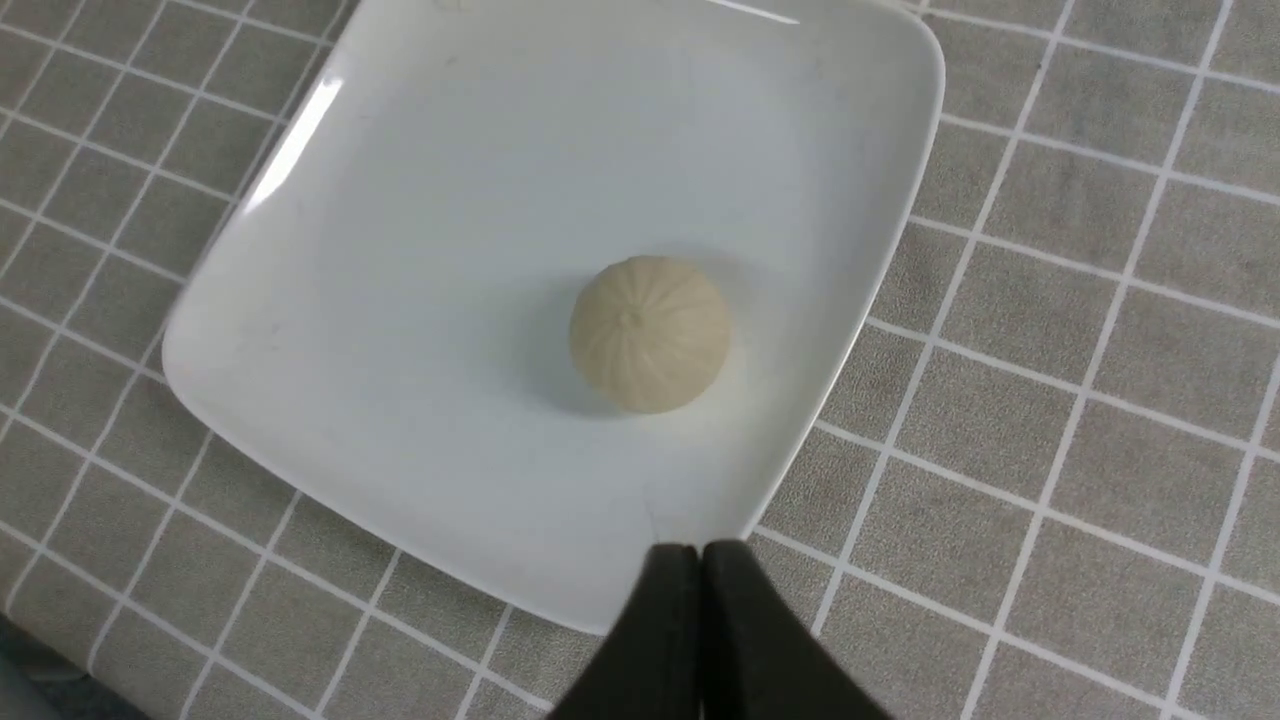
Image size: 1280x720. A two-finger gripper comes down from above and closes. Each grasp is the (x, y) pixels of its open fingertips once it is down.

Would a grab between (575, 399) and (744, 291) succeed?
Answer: Yes

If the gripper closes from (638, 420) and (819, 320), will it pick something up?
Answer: No

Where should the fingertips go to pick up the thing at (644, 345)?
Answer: [[575, 416], [746, 277]]

